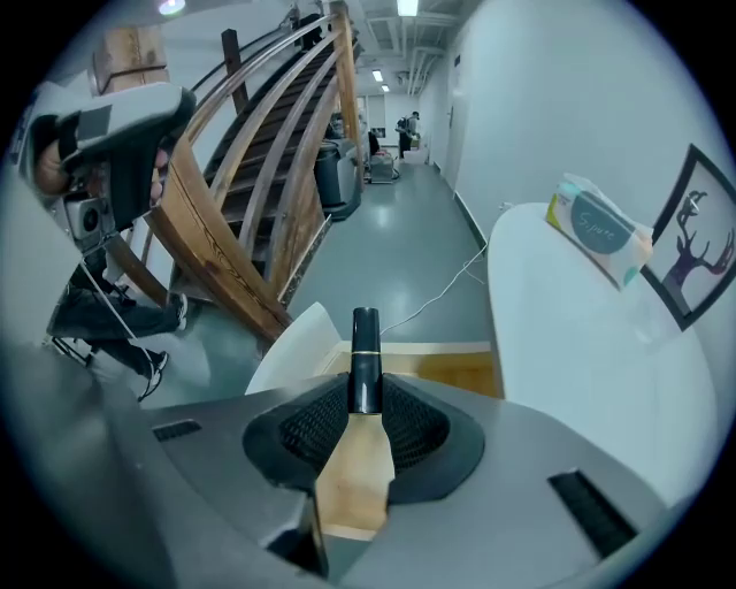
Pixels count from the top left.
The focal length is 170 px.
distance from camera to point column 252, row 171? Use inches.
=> 41.0
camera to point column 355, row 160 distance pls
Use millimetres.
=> 1468
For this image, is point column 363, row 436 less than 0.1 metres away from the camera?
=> No.
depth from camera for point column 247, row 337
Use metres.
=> 0.916
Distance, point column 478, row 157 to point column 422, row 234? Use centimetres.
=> 88.6
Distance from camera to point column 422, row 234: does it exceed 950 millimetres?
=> Yes.
